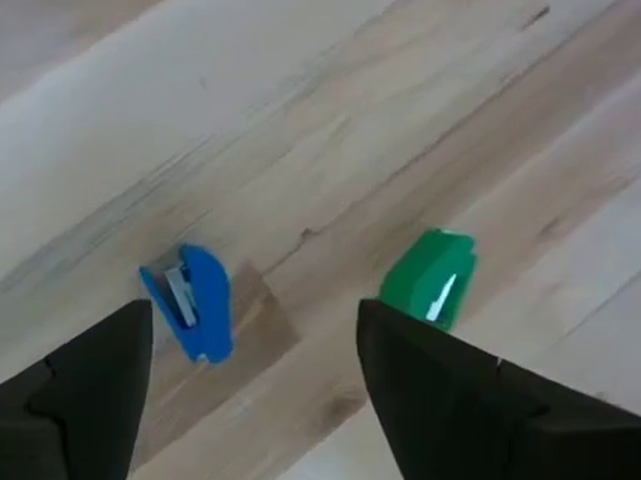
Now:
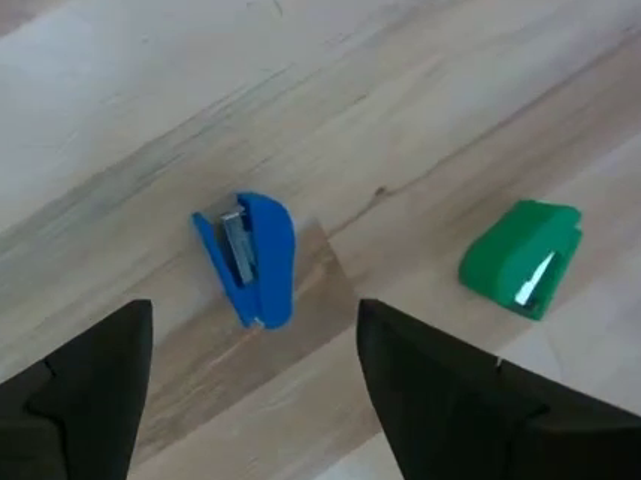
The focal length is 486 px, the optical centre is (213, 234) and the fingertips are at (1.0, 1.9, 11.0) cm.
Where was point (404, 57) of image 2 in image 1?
[317, 117]
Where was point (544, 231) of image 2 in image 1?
[446, 257]
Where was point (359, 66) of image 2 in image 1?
[278, 127]
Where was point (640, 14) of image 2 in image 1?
[514, 64]
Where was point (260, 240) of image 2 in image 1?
[199, 289]
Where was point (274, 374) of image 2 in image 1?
[223, 400]
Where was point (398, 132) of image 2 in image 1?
[317, 180]
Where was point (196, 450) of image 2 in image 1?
[162, 470]
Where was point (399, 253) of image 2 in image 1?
[327, 284]
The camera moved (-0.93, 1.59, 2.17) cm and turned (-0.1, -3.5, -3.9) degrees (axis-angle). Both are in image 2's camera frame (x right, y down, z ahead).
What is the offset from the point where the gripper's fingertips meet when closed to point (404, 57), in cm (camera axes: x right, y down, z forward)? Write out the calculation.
In image 1: (317, 117)
Lens distortion: small
Corrected for the turn = (317, 117) rotated by (0.1, 3.5, 3.9) degrees = (356, 123)
Disparity in y = 123 - 57 = 66 px
Pixels from centre = 123 - 234 = -111 px
Depth = (focal length × move down - pixels from centre × move ahead) / disparity = (486 × 1.59 - (-111) × 2.17) / 66 = (772.74 - (-240.87)) / 66 = 1013.61 / 66 = 15.4 cm
Right of the camera = (x - centre x) × depth / focal length = (404 - 213) × 15.4 / 486 = 6.1 cm
Down from the camera = (y - centre y) × depth / focal length = (57 - 234) × 15.4 / 486 = -5.6 cm
From the fingertips = (right, down, depth) - fingertips = (6.1, -5.6, 15.4) - (1.0, 1.9, 11.0) = (5.1, -7.5, 4.4) cm
Between the fingers? no
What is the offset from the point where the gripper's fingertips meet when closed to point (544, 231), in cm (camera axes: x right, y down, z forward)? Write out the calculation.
In image 1: (446, 257)
Lens distortion: small
Corrected for the turn = (446, 257) rotated by (0.1, 3.5, 3.9) degrees = (481, 274)
Disparity in x = 481 - 544 = -63 px
Pixels from centre = 481 - 213 = 268 px
Depth = (focal length × move right - pixels from centre × move ahead) / disparity = (486 × (-0.93) - 268 × 2.17) / (-63) = (-451.98 - 581.56) / (-63) = -1033.54 / (-63) = 16.4 cm
Right of the camera = (x - centre x) × depth / focal length = (544 - 213) × 16.4 / 486 = 11.2 cm
Down from the camera = (y - centre y) × depth / focal length = (231 - 234) × 16.4 / 486 = -0.1 cm
From the fingertips = (right, down, depth) - fingertips = (11.2, -0.1, 16.4) - (1.0, 1.9, 11.0) = (10.2, -2.0, 5.4) cm
Between the fingers? no
